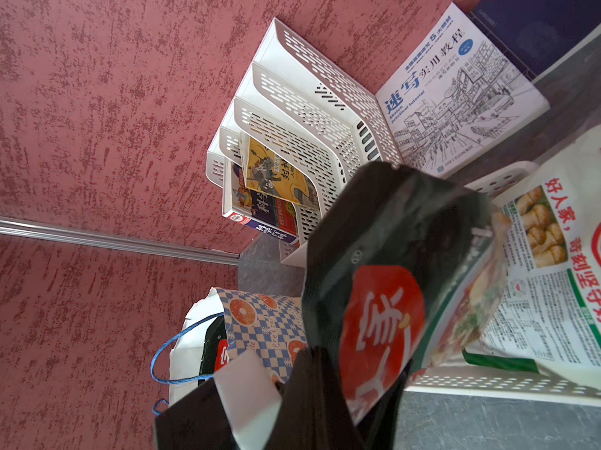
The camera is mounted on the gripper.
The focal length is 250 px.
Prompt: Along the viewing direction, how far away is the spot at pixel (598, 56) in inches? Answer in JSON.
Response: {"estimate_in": 11.0}

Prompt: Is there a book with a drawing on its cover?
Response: Yes, there is.

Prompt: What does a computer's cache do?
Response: It keeps frequently used data close at hand so it can be accessed faster.

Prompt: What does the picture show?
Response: A gripper is near a dark food packet with a red label, with white plastic baskets, books and other packages on a grey surface beside a textured reddish wall.

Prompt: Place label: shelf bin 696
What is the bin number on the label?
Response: 696

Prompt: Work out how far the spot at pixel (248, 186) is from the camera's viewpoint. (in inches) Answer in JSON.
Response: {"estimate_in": 18.8}

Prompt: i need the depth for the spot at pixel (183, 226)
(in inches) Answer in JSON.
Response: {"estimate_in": 34.4}

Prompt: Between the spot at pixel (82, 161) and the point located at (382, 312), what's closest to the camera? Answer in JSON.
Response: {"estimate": "point located at (382, 312)"}

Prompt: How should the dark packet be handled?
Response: Grip it gently but securely so the soft packaging isn't torn or its contents crushed.

